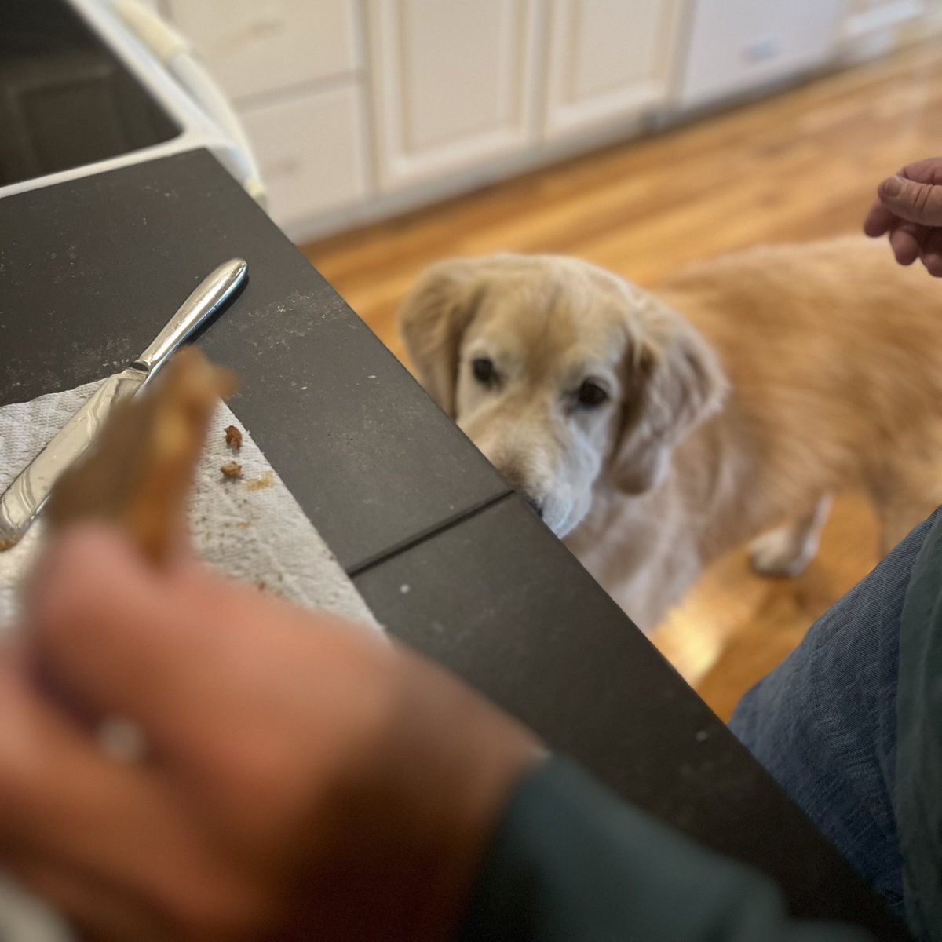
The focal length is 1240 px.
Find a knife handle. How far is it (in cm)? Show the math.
Position in the image: (194, 312)
Edge pixels: (140, 368), (244, 260)
Apparent size = √((244 - 140)² + (368 - 260)²) = 150 px
Physical size ≈ 8.0 cm
Distance = focal length · physical size / apparent size = 1240 · 8.0 / 150 = 66.1 cm
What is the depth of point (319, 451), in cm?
61.5
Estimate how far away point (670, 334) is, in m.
0.945
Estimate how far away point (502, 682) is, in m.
0.547
